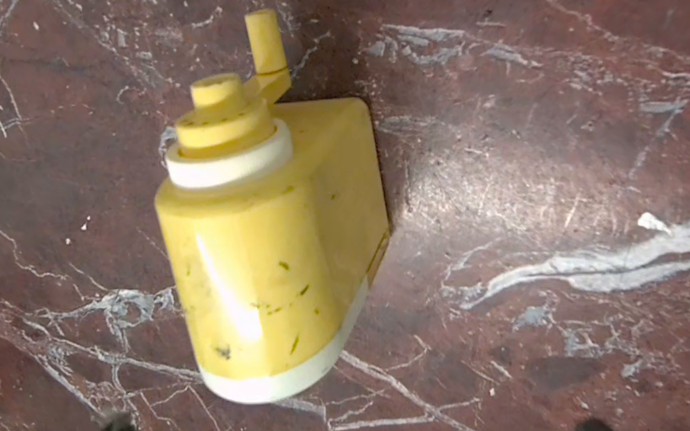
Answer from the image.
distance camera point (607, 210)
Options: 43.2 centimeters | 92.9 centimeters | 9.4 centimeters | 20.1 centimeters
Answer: 20.1 centimeters
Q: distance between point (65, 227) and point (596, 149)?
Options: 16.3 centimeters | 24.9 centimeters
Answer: 24.9 centimeters
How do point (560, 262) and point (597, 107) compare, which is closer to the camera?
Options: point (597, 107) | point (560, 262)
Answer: point (597, 107)
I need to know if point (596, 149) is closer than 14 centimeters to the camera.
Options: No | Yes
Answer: No
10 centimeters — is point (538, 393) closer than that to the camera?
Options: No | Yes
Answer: No
